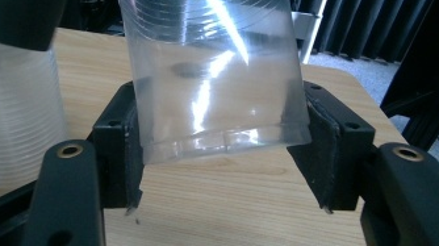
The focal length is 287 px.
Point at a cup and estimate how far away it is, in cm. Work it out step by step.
Pixel: (208, 54)
Edge pixels: (130, 49), (292, 22)
Apparent span = sqrt((292 - 130)**2 + (49 - 22)**2) = 164 px
Actual span ~ 4.6 cm
Distance from the camera = focal length * actual span / apparent span = 287 * 4.6 / 164 = 8.0 cm
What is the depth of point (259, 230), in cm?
19.8
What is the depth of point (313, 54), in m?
2.100
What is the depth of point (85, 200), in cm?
5.2
